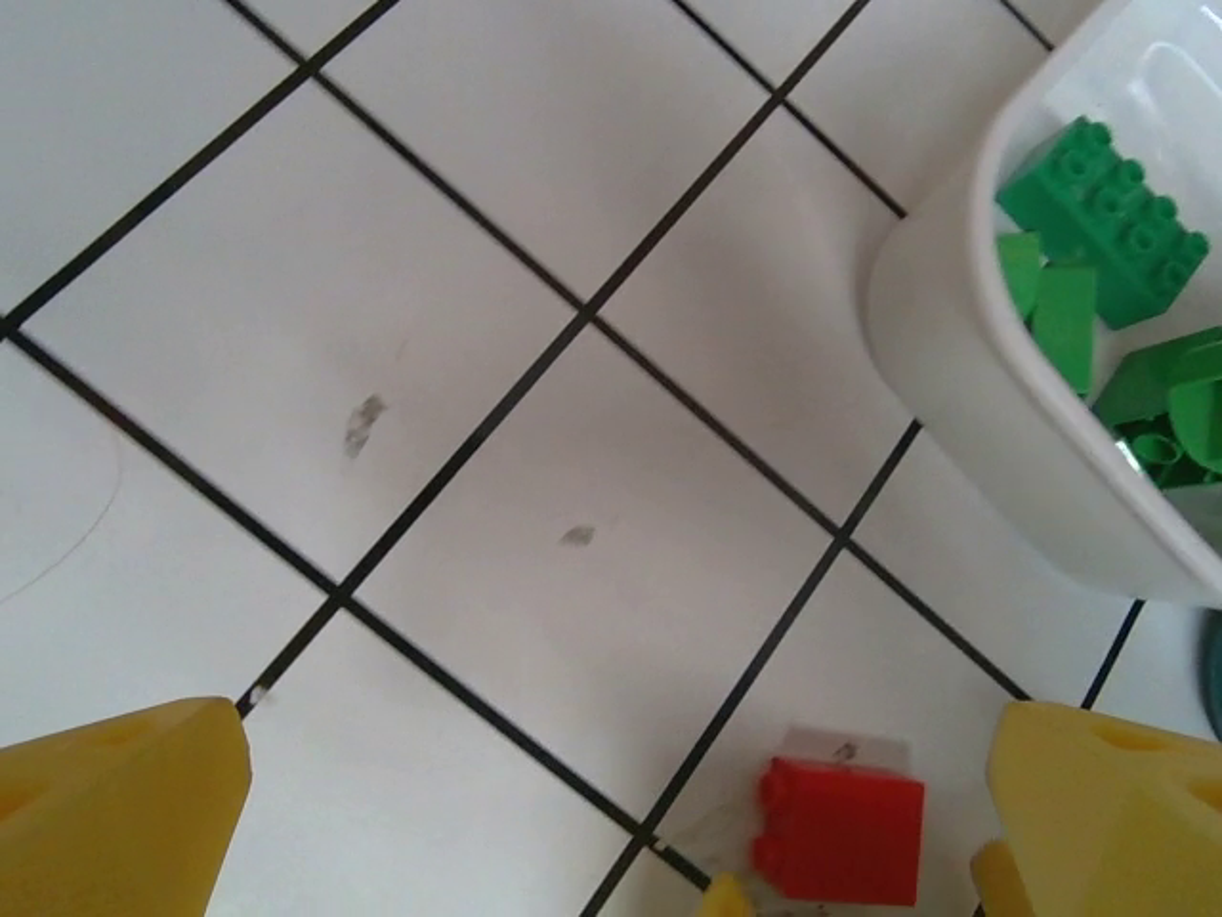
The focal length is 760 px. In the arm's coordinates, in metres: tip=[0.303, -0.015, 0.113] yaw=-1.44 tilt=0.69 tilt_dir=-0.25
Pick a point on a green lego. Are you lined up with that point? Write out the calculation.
Green lego: pixel (1079, 195)
Where the gripper would land if it went straight down: (495, 661)
Error right in the picture ≈ 0.178 m
Error up in the picture ≈ 0.141 m
Picture right, in the arm's axes = (cos(yaw), sin(yaw)) = (cos(-1.44), sin(-1.44)) = (0.130, -0.991)
Picture up, in the arm's axes = (-sin(yaw), cos(yaw)) = (0.991, 0.130)
Move = error right × picture right + error up × picture up = 0.178 × (0.130, -0.991) + 0.141 × (0.991, 0.130) = (0.163, -0.158) m
Target = tip + move = (0.303, -0.015) + (0.163, -0.158) = (0.466, -0.173) m
Distance to move = √(0.163² + (-0.158)²) = 0.227 m
Lined up (within 0.02 m)? 0.227 ≥ 0.02, so no
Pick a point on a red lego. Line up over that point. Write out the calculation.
Red lego: pixel (837, 841)
Where the gripper would land if it went straight down: (495, 661)
Error right in the picture ≈ 0.087 m
Error up in the picture ≈ -0.047 m
Picture right, in the arm's axes = (cos(yaw), sin(yaw)) = (cos(-1.44), sin(-1.44)) = (0.130, -0.991)
Picture up, in the arm's axes = (-sin(yaw), cos(yaw)) = (0.991, 0.130)
Move = error right × picture right + error up × picture up = 0.087 × (0.130, -0.991) + (-0.047) × (0.991, 0.130) = (-0.035, -0.092) m
Target = tip + move = (0.303, -0.015) + (-0.035, -0.092) = (0.268, -0.107) m
Distance to move = √((-0.035)² + (-0.092)²) = 0.098 m
Lined up already (within 0.02 m)? 0.098 ≥ 0.02, so no
